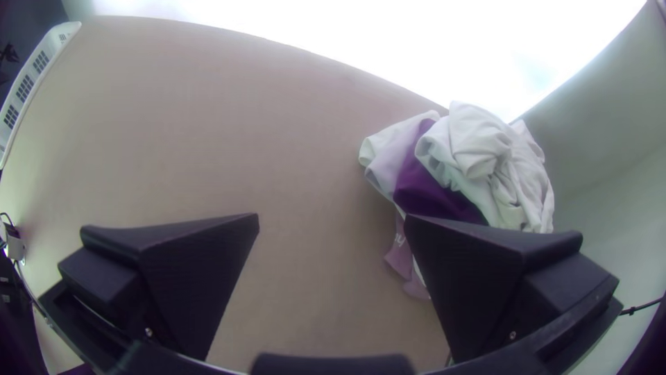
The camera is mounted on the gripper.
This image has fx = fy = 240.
1. How far does the rumpled white cloth at [479, 148] lie from the point of view of this shot (cm)? Leave out the unit.
24.4
2. Give me the depth of point [157, 82]. Use cm. Leave out the unit.
34.6
3. Which object lies further away from the lens, point [440, 289] or point [350, 328]?
point [350, 328]
4. Depth reading at the mauve cloth at [401, 257] (cm)? Leave out the unit.
32.8
5. Which object has the greater depth, point [399, 48] or point [300, 159]?
point [399, 48]
